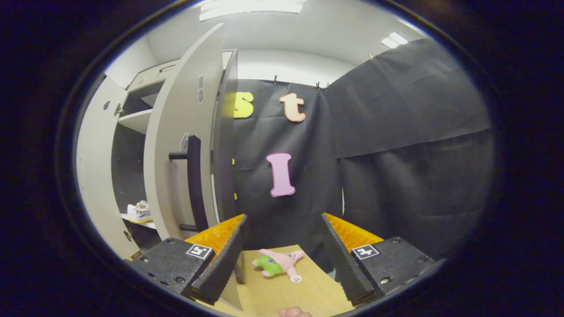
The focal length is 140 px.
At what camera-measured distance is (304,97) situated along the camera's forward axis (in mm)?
1046

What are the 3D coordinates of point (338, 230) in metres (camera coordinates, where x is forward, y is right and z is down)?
(0.107, 0.050, 0.070)

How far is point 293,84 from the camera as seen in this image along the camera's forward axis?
3.455 feet

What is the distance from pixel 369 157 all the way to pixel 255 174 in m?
0.697

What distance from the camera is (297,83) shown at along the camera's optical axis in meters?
1.063

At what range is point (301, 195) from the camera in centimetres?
91.5

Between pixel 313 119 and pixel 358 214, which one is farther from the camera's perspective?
pixel 313 119

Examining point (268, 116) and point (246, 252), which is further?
point (268, 116)

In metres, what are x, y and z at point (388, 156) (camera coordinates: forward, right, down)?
(0.589, 0.555, -0.030)

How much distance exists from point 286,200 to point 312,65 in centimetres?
146.6

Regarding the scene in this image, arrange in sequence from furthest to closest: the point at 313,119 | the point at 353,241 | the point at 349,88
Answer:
the point at 313,119 > the point at 349,88 > the point at 353,241

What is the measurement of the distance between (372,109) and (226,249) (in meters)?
0.905

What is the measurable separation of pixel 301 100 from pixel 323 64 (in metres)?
0.712

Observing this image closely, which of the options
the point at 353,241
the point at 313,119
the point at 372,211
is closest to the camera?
the point at 353,241

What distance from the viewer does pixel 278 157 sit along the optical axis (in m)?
0.895

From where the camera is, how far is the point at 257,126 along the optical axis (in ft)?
3.007

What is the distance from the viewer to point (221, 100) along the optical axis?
350 mm

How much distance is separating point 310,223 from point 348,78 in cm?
123.7

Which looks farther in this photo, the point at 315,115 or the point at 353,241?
the point at 315,115

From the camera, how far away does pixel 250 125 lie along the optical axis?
903mm

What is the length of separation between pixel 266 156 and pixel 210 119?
0.581 metres

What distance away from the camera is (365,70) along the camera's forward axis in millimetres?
617

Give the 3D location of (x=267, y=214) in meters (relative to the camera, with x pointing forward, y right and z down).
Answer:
(0.842, -0.101, 0.378)
